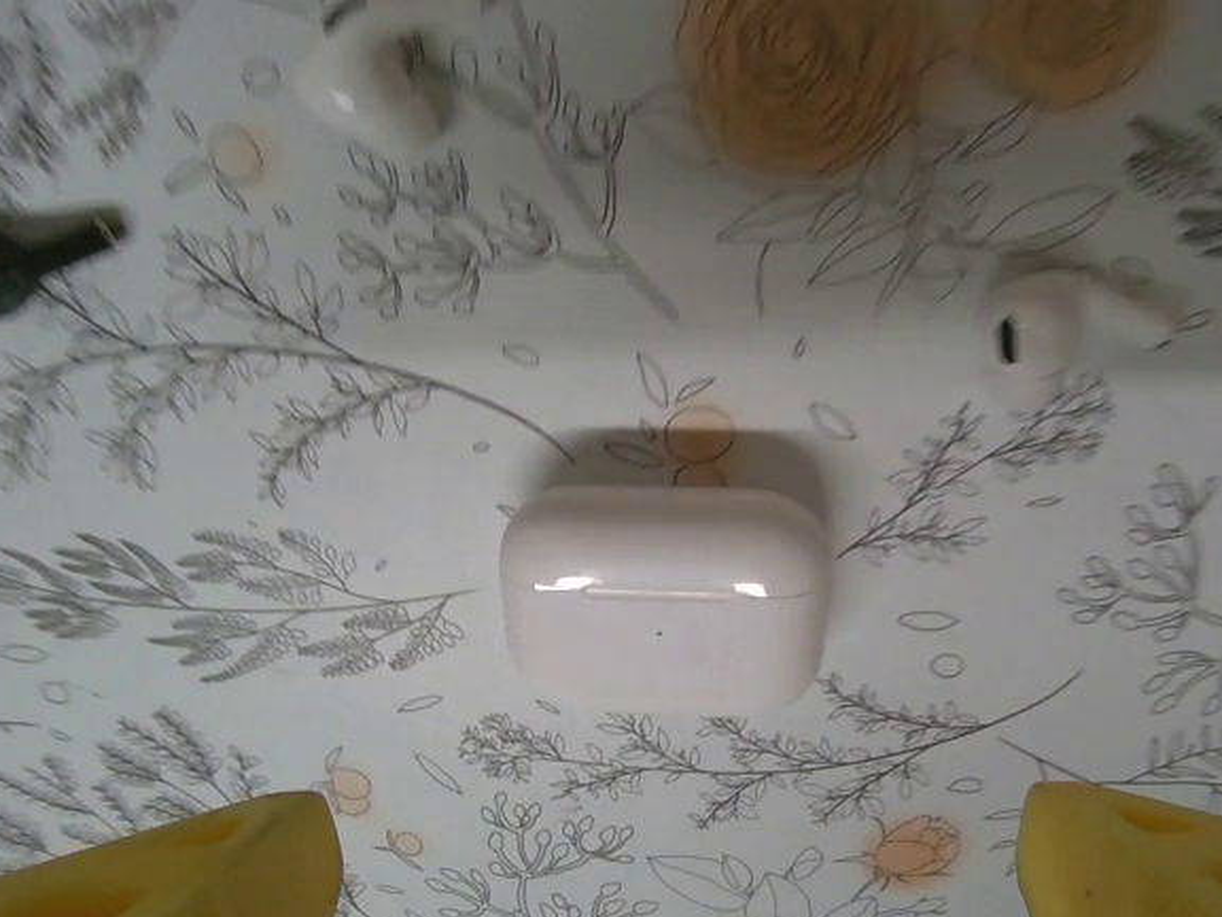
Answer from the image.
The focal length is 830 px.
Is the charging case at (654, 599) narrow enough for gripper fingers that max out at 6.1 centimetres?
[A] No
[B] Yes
[B] Yes
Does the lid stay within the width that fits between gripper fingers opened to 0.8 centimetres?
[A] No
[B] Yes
[A] No
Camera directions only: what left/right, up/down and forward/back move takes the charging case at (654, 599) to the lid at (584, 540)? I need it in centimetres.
1.2 centimetres left, 1.0 centimetres up, 0.1 centimetres back
